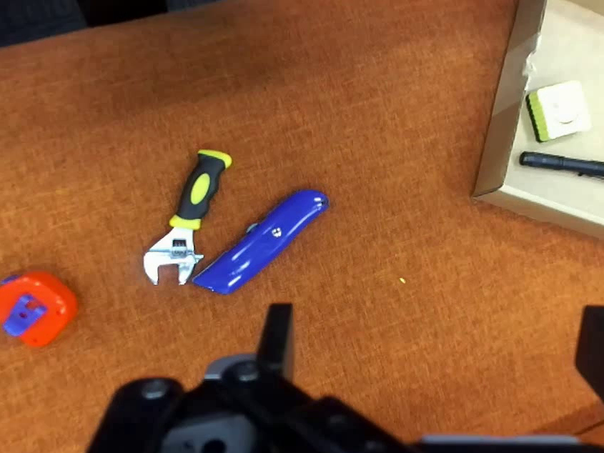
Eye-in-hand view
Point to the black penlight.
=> column 574, row 166
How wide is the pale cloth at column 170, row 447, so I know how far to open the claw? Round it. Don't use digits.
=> no pale cloth visible
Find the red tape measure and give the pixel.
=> column 55, row 301
